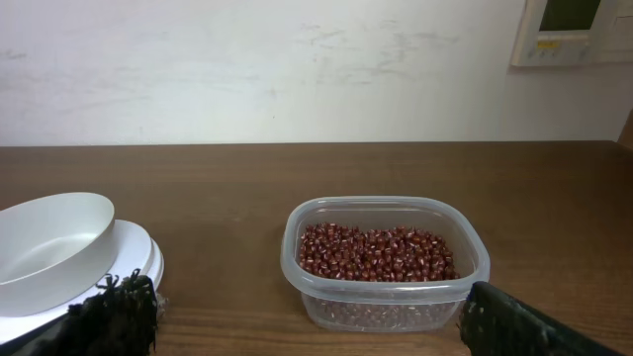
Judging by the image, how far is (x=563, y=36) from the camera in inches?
20.32

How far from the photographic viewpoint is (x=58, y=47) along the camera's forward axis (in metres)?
0.56

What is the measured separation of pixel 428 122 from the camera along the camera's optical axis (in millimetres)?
602

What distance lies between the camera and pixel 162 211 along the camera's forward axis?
435 mm

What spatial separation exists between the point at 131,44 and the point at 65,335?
616 mm

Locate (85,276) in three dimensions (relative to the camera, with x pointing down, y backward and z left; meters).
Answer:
(0.079, -0.255, 0.183)

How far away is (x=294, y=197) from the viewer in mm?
457

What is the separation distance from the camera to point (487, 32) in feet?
1.71

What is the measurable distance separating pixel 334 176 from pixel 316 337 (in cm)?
27.6

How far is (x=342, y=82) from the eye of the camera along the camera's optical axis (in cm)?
57.1

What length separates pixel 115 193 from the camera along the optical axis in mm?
480

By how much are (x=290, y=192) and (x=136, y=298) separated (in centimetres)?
38.9

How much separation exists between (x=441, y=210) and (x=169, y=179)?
412 mm

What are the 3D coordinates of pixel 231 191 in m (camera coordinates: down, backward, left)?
(0.020, -0.478, 0.122)

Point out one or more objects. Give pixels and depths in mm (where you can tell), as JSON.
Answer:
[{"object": "clear plastic tub", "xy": [383, 297]}, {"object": "wall panel", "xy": [574, 30], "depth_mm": 512}]

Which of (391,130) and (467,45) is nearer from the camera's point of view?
(467,45)

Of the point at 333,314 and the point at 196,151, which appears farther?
the point at 196,151

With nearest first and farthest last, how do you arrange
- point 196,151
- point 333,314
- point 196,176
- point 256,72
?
point 333,314 < point 196,176 < point 256,72 < point 196,151
